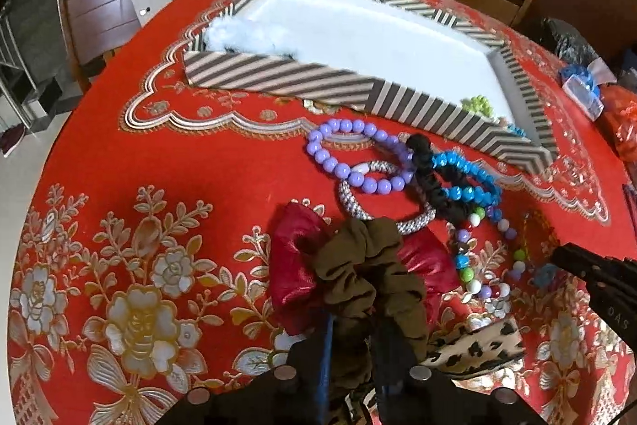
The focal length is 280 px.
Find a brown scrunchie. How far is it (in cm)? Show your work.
Pixel: (359, 269)
Endpoints: (329, 309), (425, 295)
Apparent span = √((425 - 329)² + (309 - 295)²) = 97 px
Real span ≈ 4.6 cm
Depth = focal length × real span / apparent span = 280 × 4.6 / 97 = 13.3 cm
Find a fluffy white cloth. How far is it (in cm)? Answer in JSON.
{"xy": [227, 33], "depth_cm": 14.3}
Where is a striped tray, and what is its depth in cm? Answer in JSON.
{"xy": [283, 76], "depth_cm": 16.6}
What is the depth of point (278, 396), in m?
0.069
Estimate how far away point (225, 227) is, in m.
0.148
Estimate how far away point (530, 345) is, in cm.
17.2
